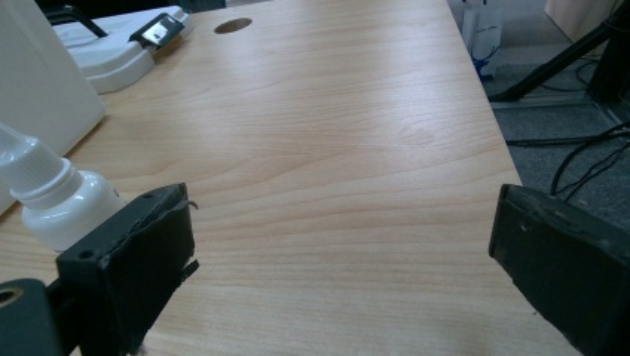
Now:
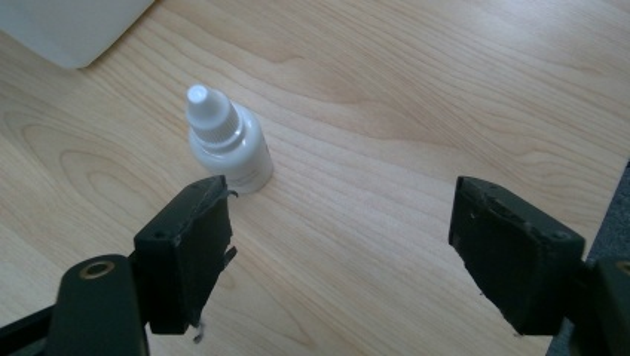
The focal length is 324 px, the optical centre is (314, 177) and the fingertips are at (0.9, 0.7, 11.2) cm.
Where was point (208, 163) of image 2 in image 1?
[42, 227]
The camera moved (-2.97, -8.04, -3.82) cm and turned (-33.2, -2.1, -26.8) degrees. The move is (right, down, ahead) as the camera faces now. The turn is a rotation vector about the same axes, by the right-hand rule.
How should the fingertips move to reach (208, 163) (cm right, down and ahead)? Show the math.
Same point in image 1: (42, 227)
Lens distortion: small
Without the rotation = (42, 227) rotated by (33.2, 2.1, 26.8) degrees = (63, -120)
Disparity in y = -120 − 163 = -283 px
Pixels from centre = -120 − 177 = -297 px
Depth = (focal length × move down − pixels from centre × move ahead) / disparity = (324 × (-8.04) − (-297) × (-3.82)) / (-283) = (-2604.96 − 1134.54) / (-283) = -3739.5 / (-283) = 13.2 cm
Right of the camera = (x − centre x) × depth / focal length = (208 − 314) × 13.2 / 324 = -4.3 cm
Down from the camera = (y − centre y) × depth / focal length = (163 − 177) × 13.2 / 324 = -0.6 cm
Offset = (right, down, depth) − fingertips = (-4.3, -0.6, 13.2) − (0.9, 0.7, 11.2) = (-5.2, -1.3, 2.0) cm
Between the fingers? no
